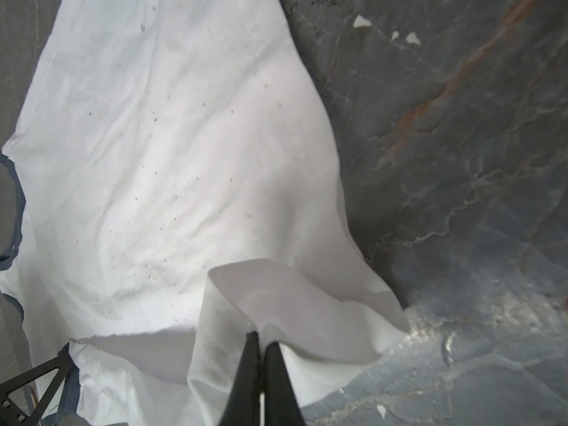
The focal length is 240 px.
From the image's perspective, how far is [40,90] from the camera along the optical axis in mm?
267

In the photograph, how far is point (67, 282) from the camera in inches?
12.08

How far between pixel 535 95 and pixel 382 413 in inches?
6.04

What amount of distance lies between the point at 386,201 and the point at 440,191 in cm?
2.2

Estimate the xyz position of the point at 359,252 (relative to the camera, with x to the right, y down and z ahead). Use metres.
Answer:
(0.039, 0.020, 0.128)

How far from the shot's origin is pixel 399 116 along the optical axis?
0.113 meters

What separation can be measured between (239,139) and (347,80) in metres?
0.069

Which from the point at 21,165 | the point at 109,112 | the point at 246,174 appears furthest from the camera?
the point at 21,165

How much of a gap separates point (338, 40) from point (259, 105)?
0.050 meters

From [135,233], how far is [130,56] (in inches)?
5.59

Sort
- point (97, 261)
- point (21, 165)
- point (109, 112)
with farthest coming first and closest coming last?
point (21, 165) → point (97, 261) → point (109, 112)

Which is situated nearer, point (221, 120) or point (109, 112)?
point (221, 120)

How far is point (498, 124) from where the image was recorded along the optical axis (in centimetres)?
10.0

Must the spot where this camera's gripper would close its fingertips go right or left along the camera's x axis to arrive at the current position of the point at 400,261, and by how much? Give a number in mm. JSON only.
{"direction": "right", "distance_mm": 65}

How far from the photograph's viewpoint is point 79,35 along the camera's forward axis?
0.705 ft

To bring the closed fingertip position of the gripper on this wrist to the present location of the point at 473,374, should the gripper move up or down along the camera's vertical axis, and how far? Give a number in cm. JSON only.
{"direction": "down", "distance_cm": 1.8}

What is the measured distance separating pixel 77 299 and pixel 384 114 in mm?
399

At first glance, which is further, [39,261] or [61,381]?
[39,261]

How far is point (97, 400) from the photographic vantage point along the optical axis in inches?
10.58

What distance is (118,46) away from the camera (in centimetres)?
19.1

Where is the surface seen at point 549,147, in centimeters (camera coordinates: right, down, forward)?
(9.6, -2.3, 9.5)

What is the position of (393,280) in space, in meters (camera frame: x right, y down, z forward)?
(0.054, 0.032, 0.125)

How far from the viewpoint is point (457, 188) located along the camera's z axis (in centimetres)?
10.8

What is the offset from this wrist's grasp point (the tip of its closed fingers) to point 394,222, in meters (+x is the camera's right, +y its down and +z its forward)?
(0.062, -0.046, 0.026)

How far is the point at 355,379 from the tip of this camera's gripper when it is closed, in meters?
0.078

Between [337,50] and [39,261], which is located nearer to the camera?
[337,50]

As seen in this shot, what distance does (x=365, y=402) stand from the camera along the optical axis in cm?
13.9
